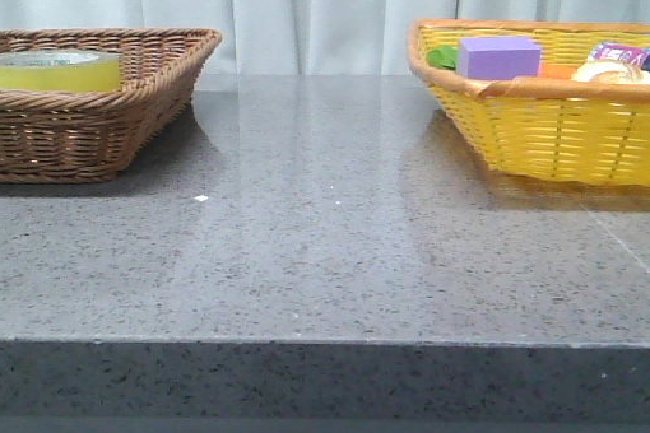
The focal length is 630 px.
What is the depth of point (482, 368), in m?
0.253
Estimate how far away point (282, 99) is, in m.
0.847
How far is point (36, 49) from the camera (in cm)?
67.0
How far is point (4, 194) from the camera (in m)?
0.417
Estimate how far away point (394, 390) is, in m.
0.258
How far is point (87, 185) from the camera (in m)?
0.417
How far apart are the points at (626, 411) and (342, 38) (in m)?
0.661
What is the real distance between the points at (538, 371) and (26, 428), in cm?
23.1
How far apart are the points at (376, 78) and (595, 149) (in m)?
0.523
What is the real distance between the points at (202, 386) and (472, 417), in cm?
11.3
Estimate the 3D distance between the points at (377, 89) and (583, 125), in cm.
52.7
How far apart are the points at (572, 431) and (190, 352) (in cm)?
17.9
